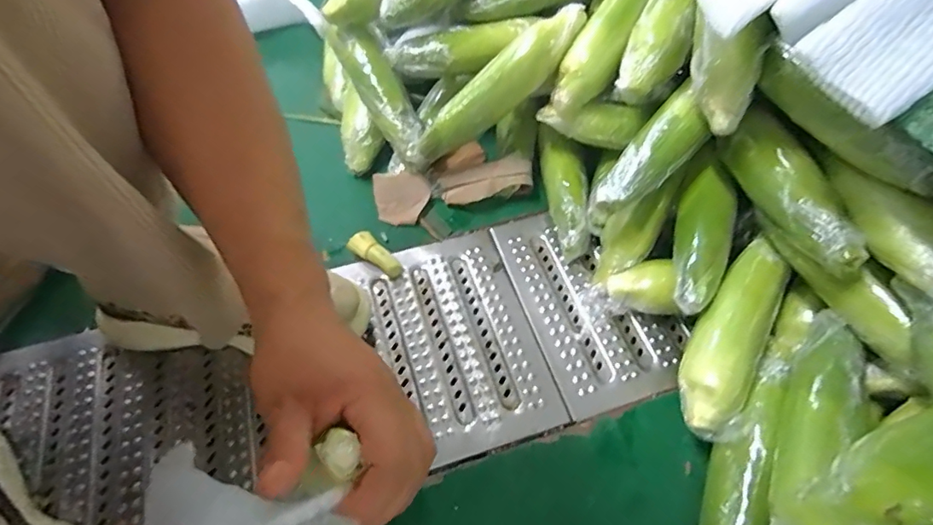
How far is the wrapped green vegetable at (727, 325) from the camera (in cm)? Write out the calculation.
Edge pixels: (764, 239), (694, 434)
Physical size ≈ 18.6 cm
Apparent size = sqrt((764 - 694)^2 + (434 - 239)^2) = 207 px
Focal length ≈ 490 px
Depth = focal length * physical size / apparent size = 490 * 18.6 / 207 = 44.0 cm
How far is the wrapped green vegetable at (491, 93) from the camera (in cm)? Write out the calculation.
Edge pixels: (423, 159), (584, 8)
Physical size ≈ 24.7 cm
Apparent size = sqrt((584 - 423)^2 + (159 - 8)^2) = 221 px
Depth = focal length * physical size / apparent size = 490 * 24.7 / 221 = 54.8 cm
